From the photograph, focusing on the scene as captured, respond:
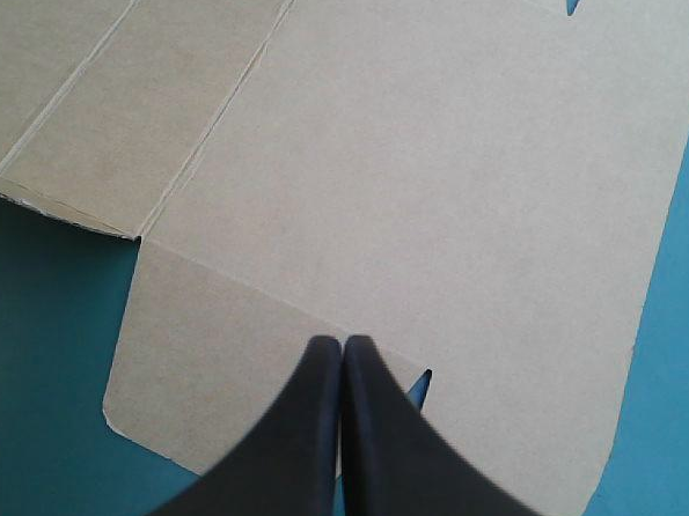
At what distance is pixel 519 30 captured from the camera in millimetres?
400

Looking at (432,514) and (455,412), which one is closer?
(432,514)

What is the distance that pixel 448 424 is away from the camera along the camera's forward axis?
1.029 feet

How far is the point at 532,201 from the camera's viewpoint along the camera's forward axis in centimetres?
35.8

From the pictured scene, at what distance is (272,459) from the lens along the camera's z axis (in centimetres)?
7.6

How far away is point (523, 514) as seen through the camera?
65mm

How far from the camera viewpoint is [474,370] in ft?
1.060

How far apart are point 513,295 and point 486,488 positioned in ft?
0.917

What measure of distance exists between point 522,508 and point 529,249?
0.977ft

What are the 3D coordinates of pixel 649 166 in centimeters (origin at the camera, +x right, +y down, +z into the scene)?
(19.5, -5.9, 37.1)

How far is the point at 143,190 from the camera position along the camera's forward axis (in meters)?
0.345

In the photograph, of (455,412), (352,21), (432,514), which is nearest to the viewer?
(432,514)

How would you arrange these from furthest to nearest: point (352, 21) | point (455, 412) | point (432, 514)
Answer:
point (352, 21) → point (455, 412) → point (432, 514)

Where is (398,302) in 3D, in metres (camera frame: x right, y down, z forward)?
(0.031, 0.026, 0.333)

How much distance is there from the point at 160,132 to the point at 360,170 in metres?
0.129

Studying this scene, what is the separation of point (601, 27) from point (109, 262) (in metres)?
0.367

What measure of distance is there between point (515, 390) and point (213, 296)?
17.6 cm

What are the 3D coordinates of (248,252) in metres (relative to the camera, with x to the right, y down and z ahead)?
(-0.057, -0.003, 0.337)

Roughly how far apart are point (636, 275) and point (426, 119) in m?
0.158

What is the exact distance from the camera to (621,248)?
351 mm

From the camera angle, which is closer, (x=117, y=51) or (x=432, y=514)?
(x=432, y=514)

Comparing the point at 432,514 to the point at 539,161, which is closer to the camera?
the point at 432,514

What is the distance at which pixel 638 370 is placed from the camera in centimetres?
32.8
